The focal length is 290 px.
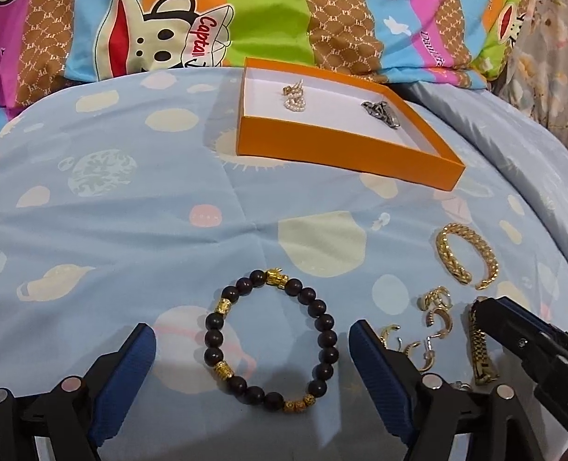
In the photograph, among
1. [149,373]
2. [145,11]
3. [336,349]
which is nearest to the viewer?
[149,373]

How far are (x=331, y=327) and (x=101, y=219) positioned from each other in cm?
13.9

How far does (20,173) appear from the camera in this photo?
0.498 feet

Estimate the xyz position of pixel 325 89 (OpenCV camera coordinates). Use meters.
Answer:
(0.062, -0.195, 0.361)

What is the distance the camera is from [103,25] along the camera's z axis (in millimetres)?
275

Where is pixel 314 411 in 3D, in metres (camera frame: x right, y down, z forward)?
(0.015, 0.074, 0.101)

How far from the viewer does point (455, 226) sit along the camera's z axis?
0.665ft

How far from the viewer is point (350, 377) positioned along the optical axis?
11.4cm

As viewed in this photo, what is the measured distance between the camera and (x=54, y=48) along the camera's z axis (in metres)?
0.263

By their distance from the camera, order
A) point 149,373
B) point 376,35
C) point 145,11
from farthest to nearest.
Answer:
point 376,35
point 145,11
point 149,373

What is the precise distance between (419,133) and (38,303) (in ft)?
1.234

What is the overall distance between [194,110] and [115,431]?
26.3 centimetres

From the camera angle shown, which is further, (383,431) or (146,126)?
(146,126)

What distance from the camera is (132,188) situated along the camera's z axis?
164mm

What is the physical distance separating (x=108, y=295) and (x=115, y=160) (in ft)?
0.372

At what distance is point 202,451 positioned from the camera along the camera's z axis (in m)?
0.081

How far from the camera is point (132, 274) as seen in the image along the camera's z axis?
0.124 m

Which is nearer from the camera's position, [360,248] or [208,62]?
[360,248]

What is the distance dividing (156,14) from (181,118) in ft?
0.800

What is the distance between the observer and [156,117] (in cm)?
23.0

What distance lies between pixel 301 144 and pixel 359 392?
165 mm

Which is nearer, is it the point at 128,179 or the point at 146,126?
the point at 128,179

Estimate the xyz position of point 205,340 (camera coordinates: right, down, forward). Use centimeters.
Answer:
(-3.2, 4.6, 11.0)
